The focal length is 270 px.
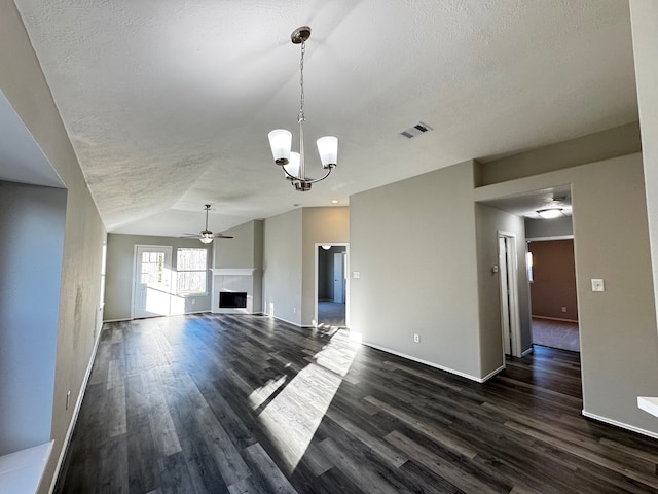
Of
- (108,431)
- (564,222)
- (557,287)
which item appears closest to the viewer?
(108,431)

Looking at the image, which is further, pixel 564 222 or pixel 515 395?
pixel 564 222

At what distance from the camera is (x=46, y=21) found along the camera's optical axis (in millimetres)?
1026

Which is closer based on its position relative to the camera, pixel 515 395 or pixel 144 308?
pixel 515 395

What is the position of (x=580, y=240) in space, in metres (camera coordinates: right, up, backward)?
(2.60, 0.07, -2.79)

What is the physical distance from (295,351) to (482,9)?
4732mm

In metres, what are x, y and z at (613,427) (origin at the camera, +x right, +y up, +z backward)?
(2.65, -1.68, -2.51)

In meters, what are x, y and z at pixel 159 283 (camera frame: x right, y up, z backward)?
(-4.94, -1.07, -7.88)

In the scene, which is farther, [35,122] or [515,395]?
[515,395]

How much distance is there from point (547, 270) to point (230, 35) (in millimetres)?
9375

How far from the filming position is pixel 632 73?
6.65ft

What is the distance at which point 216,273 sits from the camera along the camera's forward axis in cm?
838

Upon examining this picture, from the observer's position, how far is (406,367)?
3939mm

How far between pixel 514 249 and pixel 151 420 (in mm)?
5467

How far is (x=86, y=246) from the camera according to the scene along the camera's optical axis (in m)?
2.99

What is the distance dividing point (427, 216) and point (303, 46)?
3057 mm

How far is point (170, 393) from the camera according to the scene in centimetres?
318

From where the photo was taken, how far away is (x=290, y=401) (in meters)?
2.98

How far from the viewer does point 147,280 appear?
7.74m

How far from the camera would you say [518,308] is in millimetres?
4516

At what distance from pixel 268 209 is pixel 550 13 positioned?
591 centimetres

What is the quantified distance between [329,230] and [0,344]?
5465mm

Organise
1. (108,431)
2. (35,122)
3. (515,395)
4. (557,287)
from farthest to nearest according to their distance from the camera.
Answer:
(557,287)
(515,395)
(108,431)
(35,122)
